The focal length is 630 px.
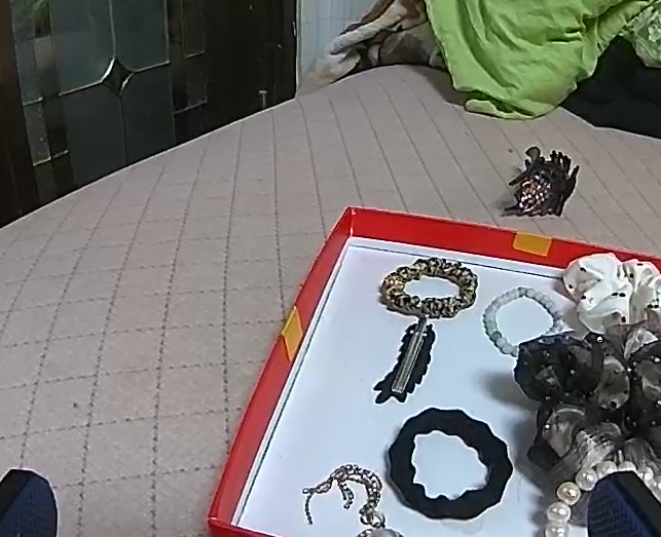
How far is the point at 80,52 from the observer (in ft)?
2.770

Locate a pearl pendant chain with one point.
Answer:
(366, 515)

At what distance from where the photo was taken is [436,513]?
23.8 centimetres

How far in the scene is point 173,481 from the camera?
0.854ft

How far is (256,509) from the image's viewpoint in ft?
0.800

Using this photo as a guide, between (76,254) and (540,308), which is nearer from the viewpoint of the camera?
(540,308)

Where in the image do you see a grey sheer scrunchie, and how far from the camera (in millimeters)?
[613,392], 248 millimeters

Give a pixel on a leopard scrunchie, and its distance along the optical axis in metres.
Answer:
[430, 288], 0.386 metres

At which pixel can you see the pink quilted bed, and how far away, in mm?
(83, 325), 354 mm

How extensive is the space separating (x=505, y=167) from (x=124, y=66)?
0.635 metres

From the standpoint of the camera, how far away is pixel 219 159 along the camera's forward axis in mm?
579

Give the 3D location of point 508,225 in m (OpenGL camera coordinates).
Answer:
(0.142, 0.035, -0.490)

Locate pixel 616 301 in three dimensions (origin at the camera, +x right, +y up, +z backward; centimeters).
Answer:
(16.3, -1.8, -33.5)

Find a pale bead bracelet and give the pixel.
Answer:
(520, 315)

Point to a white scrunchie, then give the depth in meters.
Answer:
[618,290], 0.349 meters

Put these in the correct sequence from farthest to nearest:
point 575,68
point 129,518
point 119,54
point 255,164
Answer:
point 119,54 → point 575,68 → point 255,164 → point 129,518

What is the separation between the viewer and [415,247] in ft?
1.390

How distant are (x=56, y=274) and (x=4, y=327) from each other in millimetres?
60

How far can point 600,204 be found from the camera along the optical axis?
0.535 meters

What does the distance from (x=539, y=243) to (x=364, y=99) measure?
1.239 feet

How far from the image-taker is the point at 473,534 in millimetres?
233

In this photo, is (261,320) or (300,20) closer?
(261,320)

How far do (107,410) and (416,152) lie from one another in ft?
1.349
